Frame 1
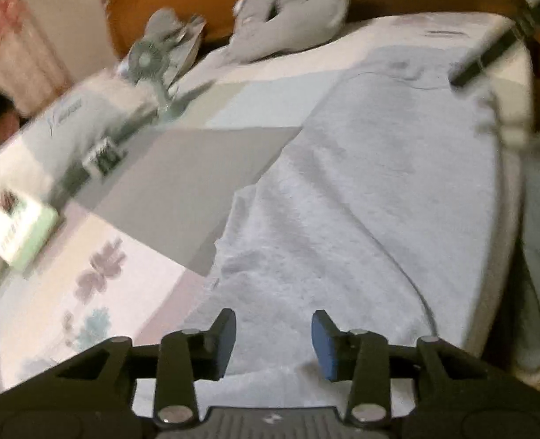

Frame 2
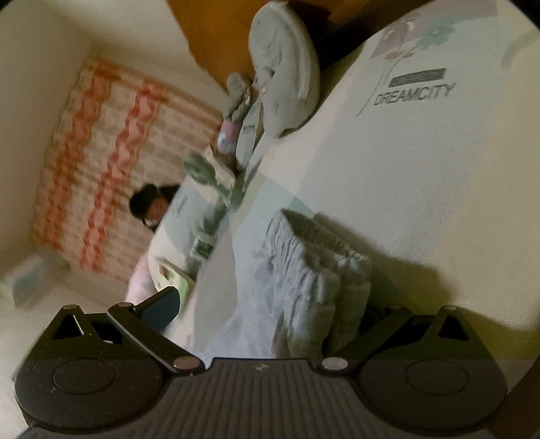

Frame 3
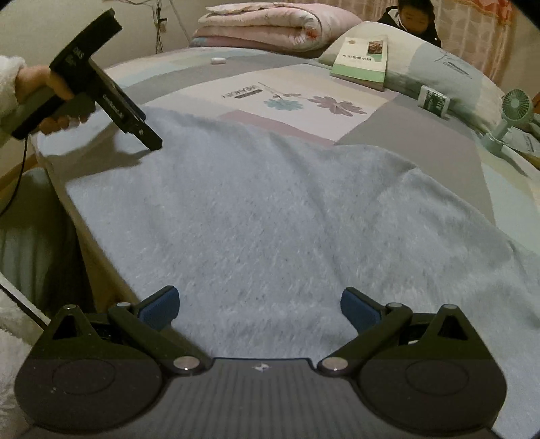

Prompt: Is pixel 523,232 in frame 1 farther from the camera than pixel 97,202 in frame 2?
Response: No

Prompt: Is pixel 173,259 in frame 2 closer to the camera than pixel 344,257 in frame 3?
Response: No

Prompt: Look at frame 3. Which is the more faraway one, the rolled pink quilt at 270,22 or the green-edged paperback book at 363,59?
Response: The rolled pink quilt

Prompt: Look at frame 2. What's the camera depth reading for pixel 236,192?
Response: 72.2 cm

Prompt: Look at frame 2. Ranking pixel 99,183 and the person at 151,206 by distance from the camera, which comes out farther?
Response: Pixel 99,183

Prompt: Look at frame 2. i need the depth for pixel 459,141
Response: 10.3 cm

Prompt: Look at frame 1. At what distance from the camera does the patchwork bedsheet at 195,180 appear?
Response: 47.1 cm

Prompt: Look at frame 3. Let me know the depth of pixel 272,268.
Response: 16.1 cm

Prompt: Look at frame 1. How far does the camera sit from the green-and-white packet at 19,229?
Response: 60.1 cm

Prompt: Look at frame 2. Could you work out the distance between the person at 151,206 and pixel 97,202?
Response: 161.5 cm

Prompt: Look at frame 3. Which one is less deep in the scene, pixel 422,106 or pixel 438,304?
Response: Pixel 438,304

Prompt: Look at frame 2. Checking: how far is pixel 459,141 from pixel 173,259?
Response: 97.6 cm

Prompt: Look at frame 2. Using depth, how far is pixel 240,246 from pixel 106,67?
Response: 283.6 cm

